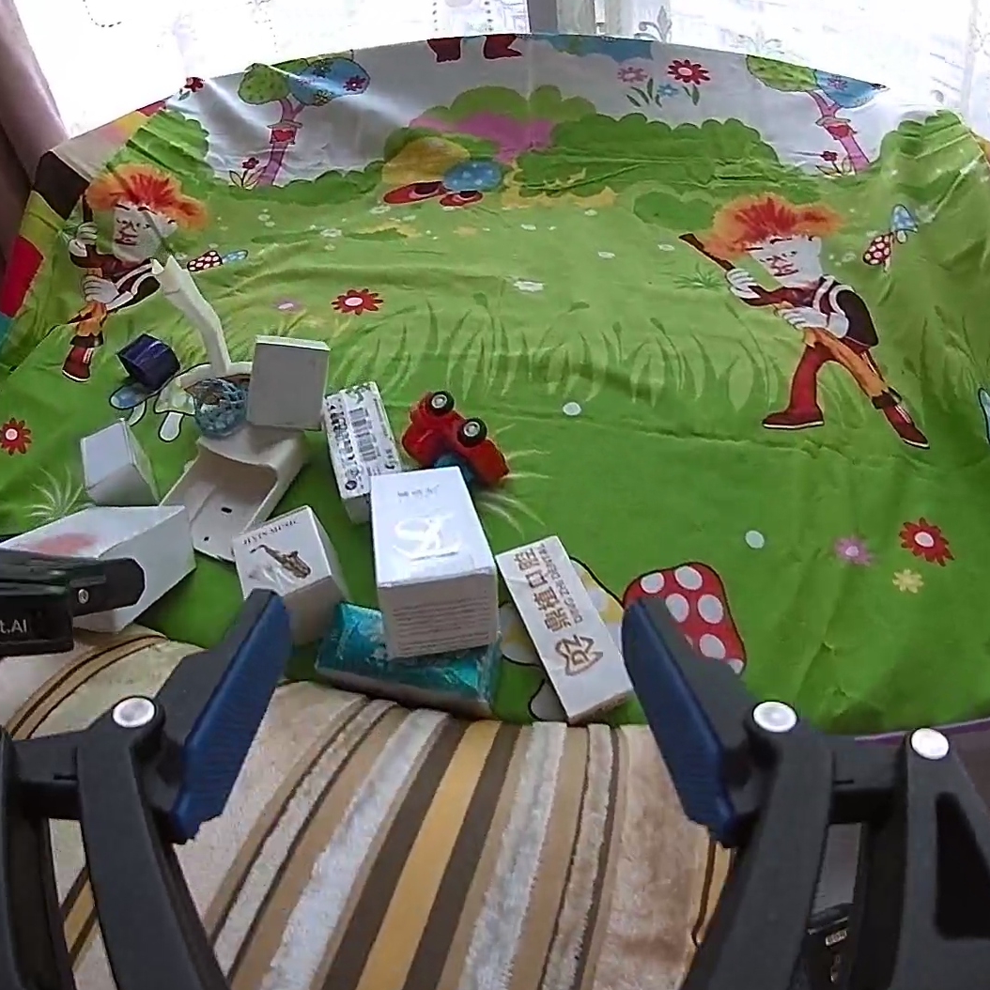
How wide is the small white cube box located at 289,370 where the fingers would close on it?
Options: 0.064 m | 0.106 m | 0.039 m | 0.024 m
0.039 m
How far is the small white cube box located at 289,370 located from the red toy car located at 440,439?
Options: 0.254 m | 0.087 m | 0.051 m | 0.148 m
0.087 m
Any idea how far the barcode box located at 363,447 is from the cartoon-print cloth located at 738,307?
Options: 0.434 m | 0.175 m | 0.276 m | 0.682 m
0.276 m
